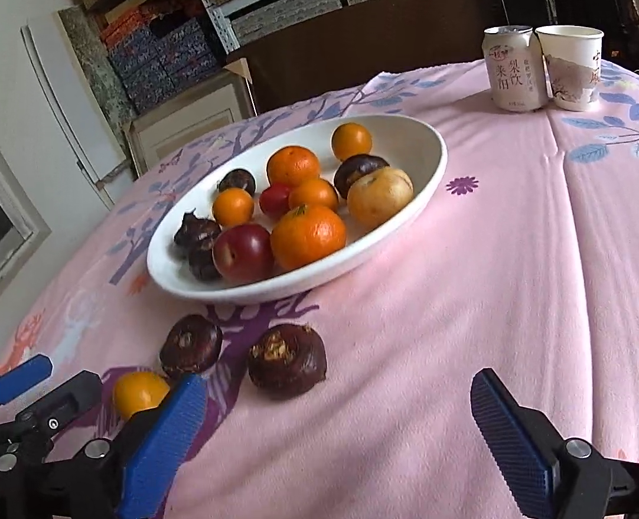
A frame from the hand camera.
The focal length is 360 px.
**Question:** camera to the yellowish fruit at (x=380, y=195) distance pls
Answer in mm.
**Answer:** around 215mm

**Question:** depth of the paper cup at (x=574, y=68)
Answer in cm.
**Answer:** around 24.8cm

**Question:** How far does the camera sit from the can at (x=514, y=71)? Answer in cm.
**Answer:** around 29.0cm

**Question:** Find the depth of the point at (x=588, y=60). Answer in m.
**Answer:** around 0.235m

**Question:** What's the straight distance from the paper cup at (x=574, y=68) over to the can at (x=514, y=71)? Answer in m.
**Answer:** around 0.065m

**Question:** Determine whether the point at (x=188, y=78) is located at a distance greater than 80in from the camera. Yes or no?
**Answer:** no

